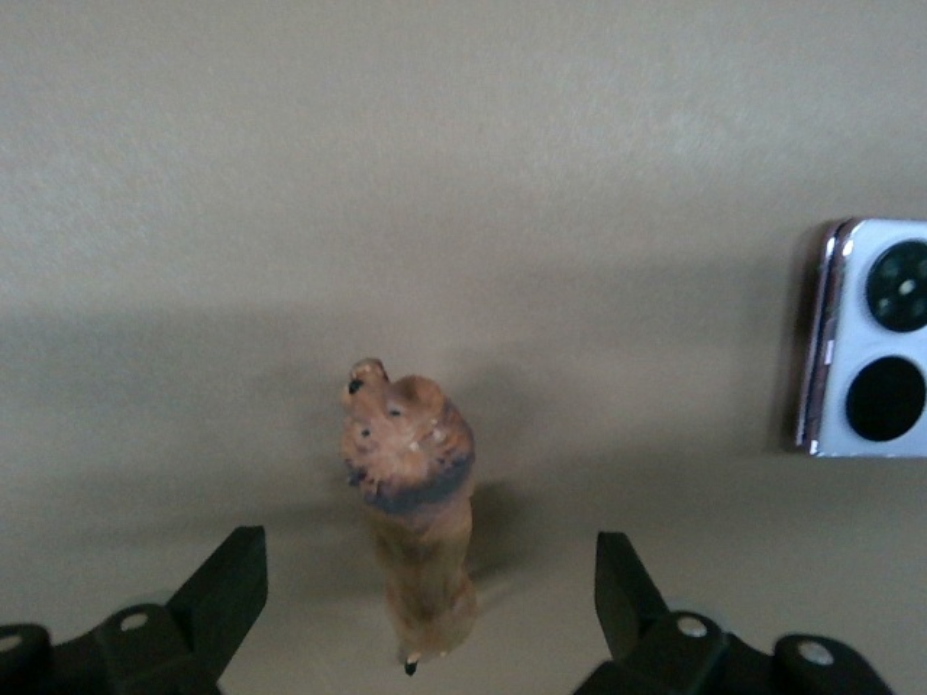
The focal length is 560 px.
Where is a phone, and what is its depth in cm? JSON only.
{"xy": [863, 387], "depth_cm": 19.1}
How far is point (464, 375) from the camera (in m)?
0.196
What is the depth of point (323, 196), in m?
0.181
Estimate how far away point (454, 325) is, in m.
0.193
